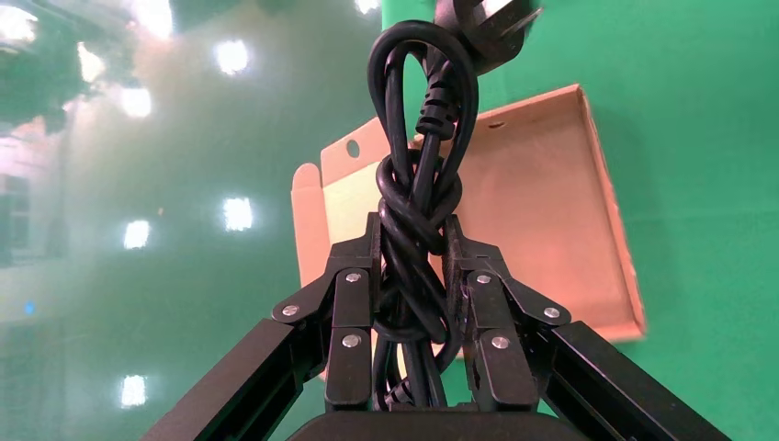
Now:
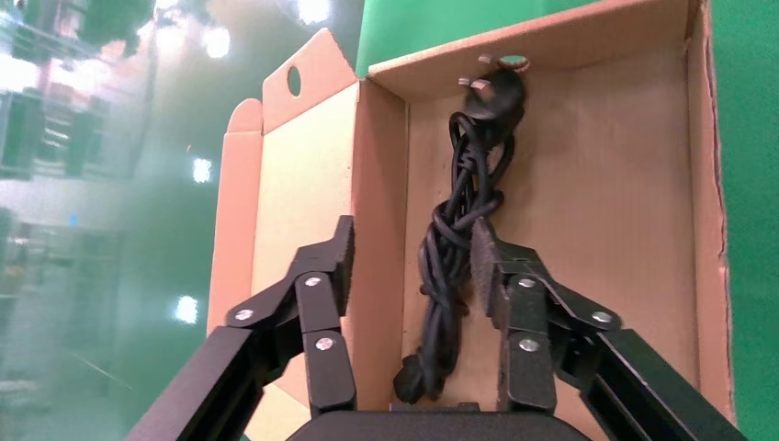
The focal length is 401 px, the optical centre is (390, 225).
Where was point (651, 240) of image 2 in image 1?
[586, 211]
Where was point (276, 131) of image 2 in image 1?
[335, 183]
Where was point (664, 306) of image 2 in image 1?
[599, 243]
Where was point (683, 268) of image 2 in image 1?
[604, 223]
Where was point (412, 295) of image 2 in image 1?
hidden
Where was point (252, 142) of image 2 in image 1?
[316, 194]
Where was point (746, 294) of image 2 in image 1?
[633, 229]
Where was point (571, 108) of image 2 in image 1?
[533, 149]
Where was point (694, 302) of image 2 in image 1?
[612, 238]
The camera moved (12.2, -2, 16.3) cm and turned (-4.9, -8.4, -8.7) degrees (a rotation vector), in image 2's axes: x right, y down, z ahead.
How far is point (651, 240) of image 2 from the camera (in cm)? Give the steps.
In image 1: (586, 211)
Lens distortion: small
Without the rotation = (586, 211) rotated by (4.9, 8.4, 8.7) degrees = (668, 211)
Parallax in y = 211 − 240 = -29 px
Pixels from centre = 211 − 225 = -14 px
Depth = (focal length × move down − pixels from centre × move ahead) / parallax = (401 × (-2) − (-14) × 16.3) / (-29) = (-802 − (-228.2)) / (-29) = -573.8 / (-29) = 19.8 cm
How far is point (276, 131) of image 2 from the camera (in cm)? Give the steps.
In image 1: (335, 183)
Lens distortion: small
Without the rotation = (335, 183) rotated by (4.9, 8.4, 8.7) degrees = (403, 145)
Parallax in x = 403 − 276 = 127 px
Pixels from centre = 403 − 390 = 13 px
Depth = (focal length × move right − pixels from centre × move ahead) / parallax = (401 × 12.2 − 13 × 16.3) / 127 = (4892.2 − 211.9) / 127 = 4680.3 / 127 = 36.9 cm
